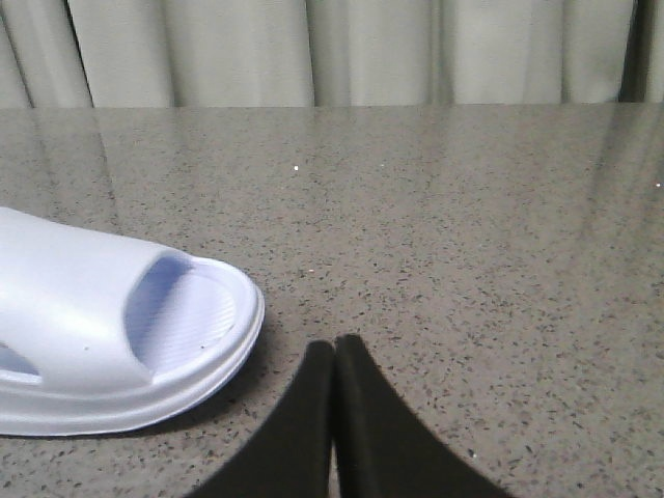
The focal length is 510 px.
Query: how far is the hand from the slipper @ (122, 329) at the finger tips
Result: That's about 4.0 in.
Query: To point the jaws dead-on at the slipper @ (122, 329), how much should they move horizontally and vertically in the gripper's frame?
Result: It's 3.0 in to the left and 0.9 in down in the gripper's frame.
